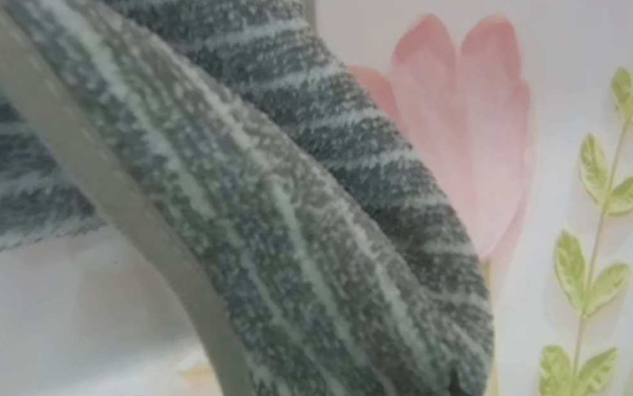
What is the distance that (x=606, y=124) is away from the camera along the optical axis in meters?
0.215

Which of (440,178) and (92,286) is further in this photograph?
(440,178)

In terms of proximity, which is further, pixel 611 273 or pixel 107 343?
pixel 611 273

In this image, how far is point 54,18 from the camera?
77mm

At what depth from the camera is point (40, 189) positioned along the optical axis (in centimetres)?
12.0

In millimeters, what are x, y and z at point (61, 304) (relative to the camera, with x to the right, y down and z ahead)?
(-77, 30, 126)

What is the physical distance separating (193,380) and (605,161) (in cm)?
21.1

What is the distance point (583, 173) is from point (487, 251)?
66 mm

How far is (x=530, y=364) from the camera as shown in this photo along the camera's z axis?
0.206 m

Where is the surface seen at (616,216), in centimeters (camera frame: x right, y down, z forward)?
(15.0, 0.8, 22.2)

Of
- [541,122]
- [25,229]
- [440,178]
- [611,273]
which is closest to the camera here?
[25,229]

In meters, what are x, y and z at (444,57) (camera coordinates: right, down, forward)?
(0.051, -0.053, 0.174)

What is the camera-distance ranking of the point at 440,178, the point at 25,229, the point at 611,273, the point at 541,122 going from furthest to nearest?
the point at 611,273, the point at 541,122, the point at 440,178, the point at 25,229

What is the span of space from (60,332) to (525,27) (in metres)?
0.211

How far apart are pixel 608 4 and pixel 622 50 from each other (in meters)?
0.022

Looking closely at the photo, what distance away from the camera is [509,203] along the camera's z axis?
0.193 m

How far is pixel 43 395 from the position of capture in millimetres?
126

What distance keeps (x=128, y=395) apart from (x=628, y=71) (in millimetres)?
260

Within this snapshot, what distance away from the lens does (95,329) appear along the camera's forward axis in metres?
0.130

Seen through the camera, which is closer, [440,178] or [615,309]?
[440,178]

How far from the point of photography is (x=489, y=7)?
7.15 inches

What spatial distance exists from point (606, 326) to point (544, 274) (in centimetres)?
5.2

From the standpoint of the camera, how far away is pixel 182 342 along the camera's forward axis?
0.463 ft
